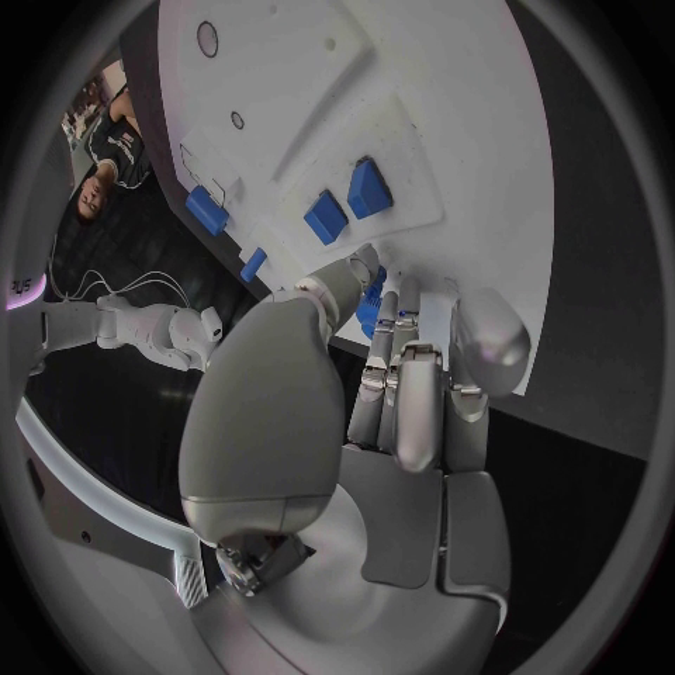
The depth of the spot at pixel (391,279) is 14.2 cm.
Compared with the spot at pixel (421,182), the spot at pixel (445,281) is farther from the lens by 4.1 cm.
The distance from the camera to the spot at pixel (364,151) is 7.0 cm.
Weighing the spot at pixel (262,201) against the spot at pixel (426,161) for camera distance, the nearer is the spot at pixel (426,161).
distance from the spot at pixel (426,161) to the spot at pixel (260,194) is roughly 15.1 cm
Along the camera's viewing axis, the spot at pixel (260,194) is 15.3 cm out.
The spot at pixel (262,201) lies at a distance from the spot at pixel (421,182) of about 15.5 cm.
